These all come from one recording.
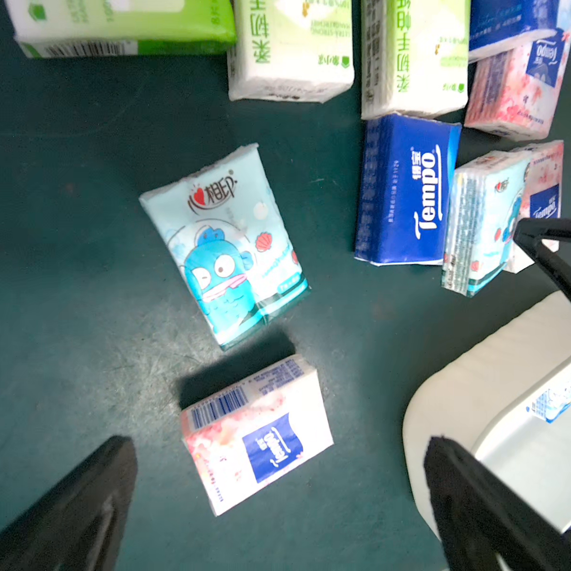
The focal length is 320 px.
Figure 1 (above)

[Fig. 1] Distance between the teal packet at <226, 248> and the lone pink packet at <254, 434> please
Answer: 9.0 centimeters
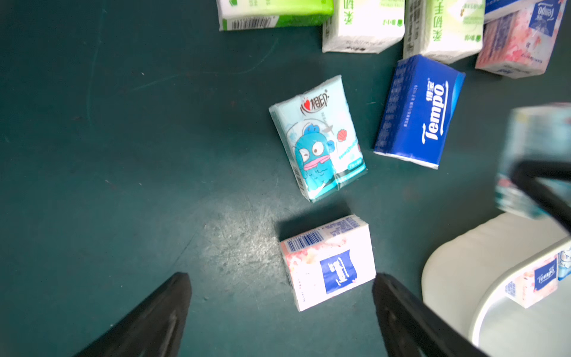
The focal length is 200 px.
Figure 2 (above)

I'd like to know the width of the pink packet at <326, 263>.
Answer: 7.3 centimeters
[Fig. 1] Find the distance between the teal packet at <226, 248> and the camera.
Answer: 13.4 centimeters
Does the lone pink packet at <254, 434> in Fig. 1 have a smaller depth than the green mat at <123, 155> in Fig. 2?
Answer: no
